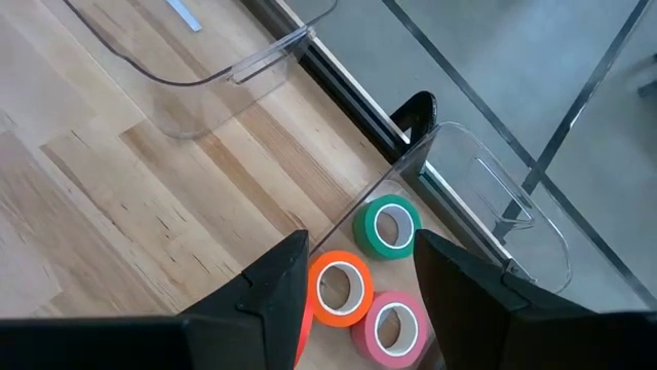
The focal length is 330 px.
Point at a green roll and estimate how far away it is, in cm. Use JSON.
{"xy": [391, 205], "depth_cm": 31.8}
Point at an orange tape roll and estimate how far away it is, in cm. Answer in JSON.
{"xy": [341, 318], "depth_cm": 26.8}
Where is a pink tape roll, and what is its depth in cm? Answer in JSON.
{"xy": [412, 318], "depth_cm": 29.1}
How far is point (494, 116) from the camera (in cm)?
178.5
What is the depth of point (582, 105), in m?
2.159
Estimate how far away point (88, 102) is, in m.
0.269
